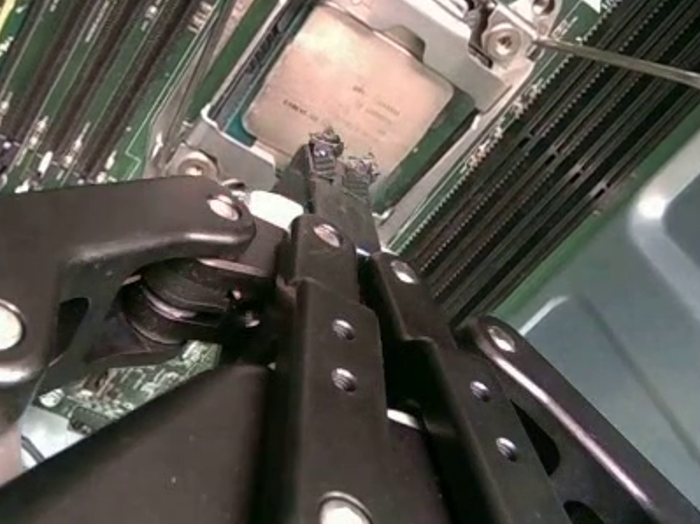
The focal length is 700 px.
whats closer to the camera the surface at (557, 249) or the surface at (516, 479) The surface at (516, 479).
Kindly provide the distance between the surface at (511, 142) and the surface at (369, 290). Approximately 3.4 inches.
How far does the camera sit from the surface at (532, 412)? Approximately 4.6 inches.
